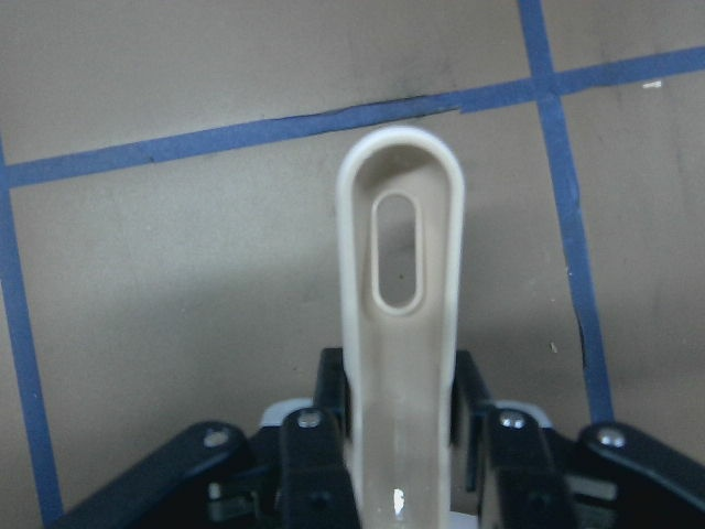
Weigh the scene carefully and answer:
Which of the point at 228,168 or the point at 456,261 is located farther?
the point at 228,168

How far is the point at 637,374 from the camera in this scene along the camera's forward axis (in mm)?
218

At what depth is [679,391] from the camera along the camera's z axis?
21.7 cm

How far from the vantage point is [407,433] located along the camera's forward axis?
0.528 feet

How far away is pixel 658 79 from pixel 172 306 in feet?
0.78

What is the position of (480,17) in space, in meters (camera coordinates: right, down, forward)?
(0.056, -0.111, 0.230)

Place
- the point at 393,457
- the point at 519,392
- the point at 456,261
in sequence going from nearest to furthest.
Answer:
the point at 456,261, the point at 393,457, the point at 519,392

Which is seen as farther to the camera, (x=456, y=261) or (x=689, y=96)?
(x=689, y=96)

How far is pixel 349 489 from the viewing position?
3.35 inches

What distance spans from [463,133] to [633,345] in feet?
0.39

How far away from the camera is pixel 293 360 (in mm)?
223

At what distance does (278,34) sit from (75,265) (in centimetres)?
13.8

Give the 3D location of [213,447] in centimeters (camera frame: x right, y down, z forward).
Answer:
(-2.8, 3.6, 10.0)

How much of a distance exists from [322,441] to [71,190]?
191 mm

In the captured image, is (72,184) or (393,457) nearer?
(393,457)

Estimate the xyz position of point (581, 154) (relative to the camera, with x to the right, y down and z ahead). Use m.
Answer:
(0.098, -0.048, 0.224)

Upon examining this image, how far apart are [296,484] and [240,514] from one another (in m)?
0.03

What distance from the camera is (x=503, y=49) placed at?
22.8cm

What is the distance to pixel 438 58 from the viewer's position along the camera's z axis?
229 mm

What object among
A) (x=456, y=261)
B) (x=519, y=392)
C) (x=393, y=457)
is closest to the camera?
(x=456, y=261)

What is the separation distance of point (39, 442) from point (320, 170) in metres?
0.17

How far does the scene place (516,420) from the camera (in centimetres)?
10.8

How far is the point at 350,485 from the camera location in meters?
0.09
